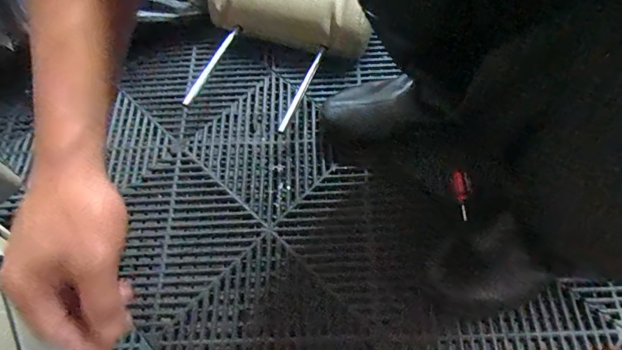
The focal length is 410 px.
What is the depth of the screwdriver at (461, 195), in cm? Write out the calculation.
Edges: (452, 172), (468, 219)
Actual span across the view ≈ 6.6 cm
Apparent span = √((468 − 452)² + (219 − 172)²) = 50 px
Distance from the camera = focal length × actual span / apparent span = 410 × 6.6 / 50 = 54.1 cm
